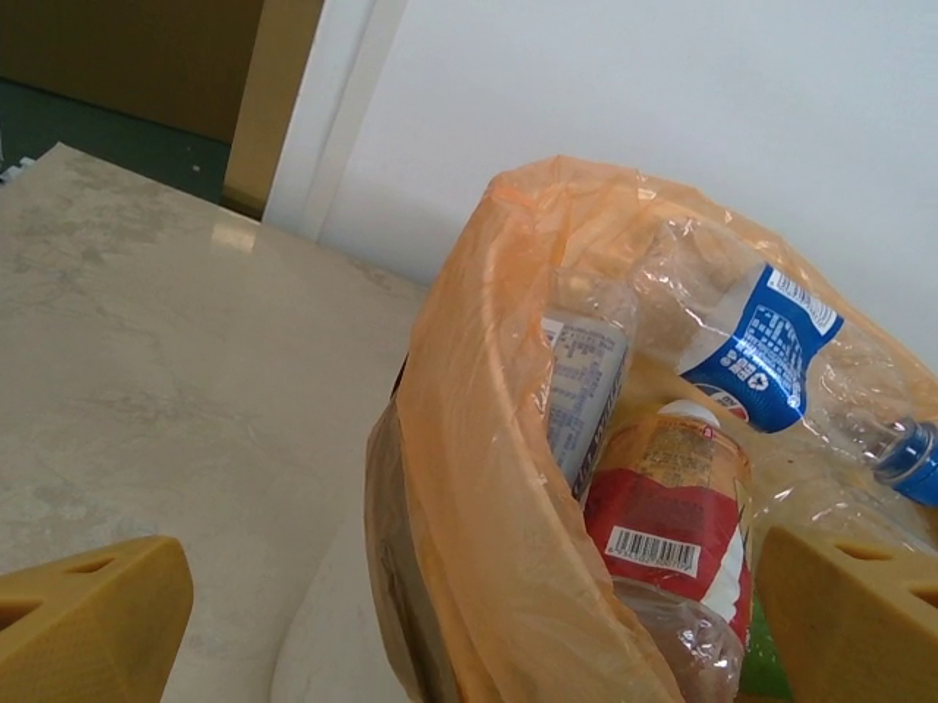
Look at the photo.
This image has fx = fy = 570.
### Using screen coordinates where y increases downward, is the dy needed to move a cursor from the grey-label bottle at (x=586, y=396) to the red-label bottle at (x=674, y=506) positive or negative?
Positive

### If I crop a thin strip at a time from the right side, which of the grey-label bottle at (x=586, y=396) or the blue-label bottle at (x=755, y=352) stays in the picture longer?
The grey-label bottle

### Trading the positions of the grey-label bottle at (x=586, y=396) and the blue-label bottle at (x=755, y=352), which of them, the blue-label bottle at (x=755, y=352) or the grey-label bottle at (x=586, y=396), moves to the left?
The blue-label bottle

